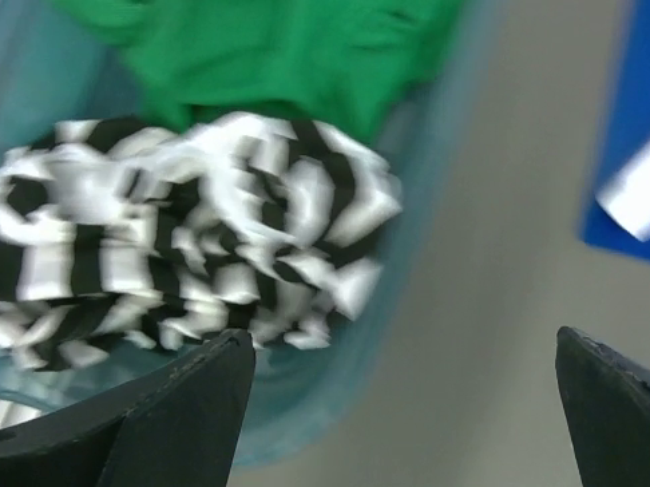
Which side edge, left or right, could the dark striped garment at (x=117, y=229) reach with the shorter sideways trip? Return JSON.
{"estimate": "left"}
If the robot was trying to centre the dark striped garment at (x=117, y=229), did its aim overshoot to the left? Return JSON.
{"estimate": "no"}
